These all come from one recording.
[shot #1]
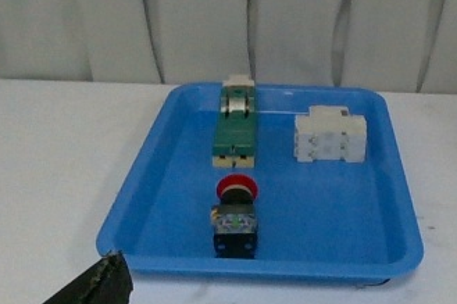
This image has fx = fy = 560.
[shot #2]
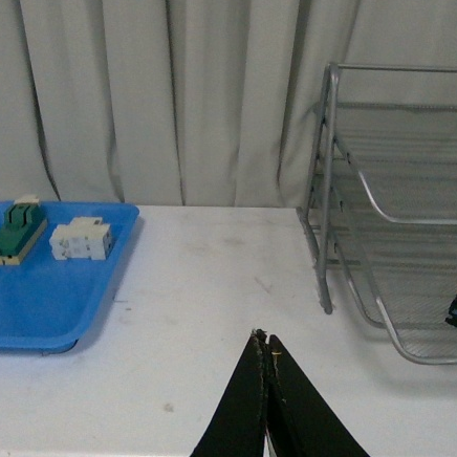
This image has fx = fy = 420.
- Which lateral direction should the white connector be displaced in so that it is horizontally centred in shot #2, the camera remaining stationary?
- Right.
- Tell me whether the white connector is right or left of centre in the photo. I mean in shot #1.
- Right.
